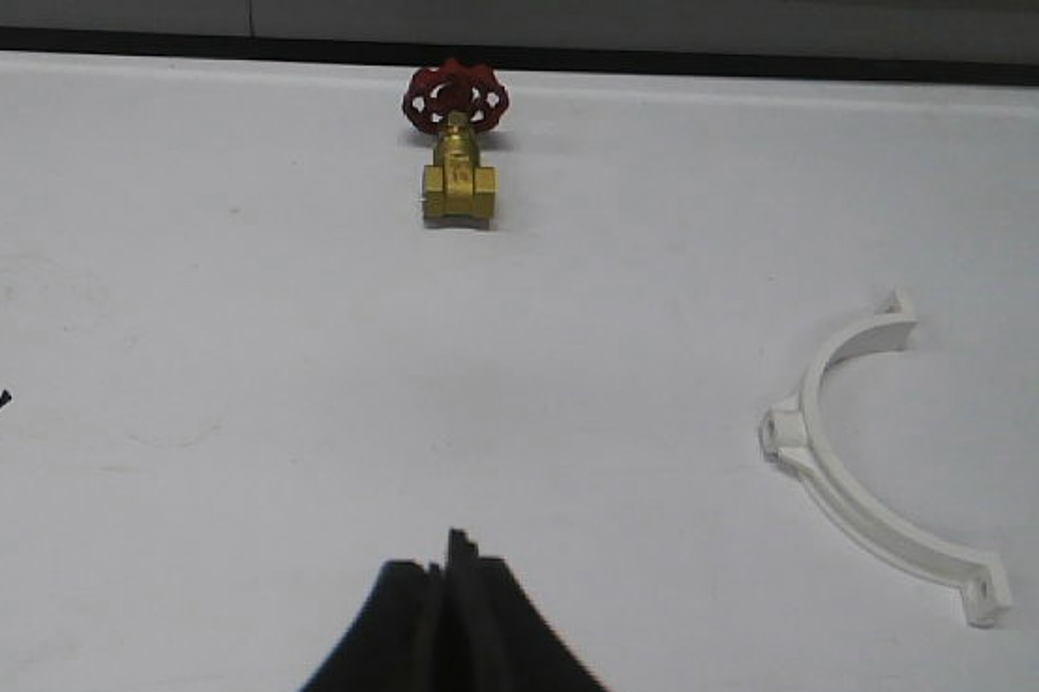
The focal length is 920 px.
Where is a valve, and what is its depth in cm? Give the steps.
Location: (452, 102)
Endpoints: (455, 60), (455, 214)
Apparent size = 214 - 60 = 154 px
Physical size ≈ 7.4 cm
Distance from the camera = focal length * physical size / apparent size = 920 * 7.4 / 154 = 44.2 cm
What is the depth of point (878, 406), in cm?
40.0
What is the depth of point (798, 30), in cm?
52.2
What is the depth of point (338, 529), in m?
0.349
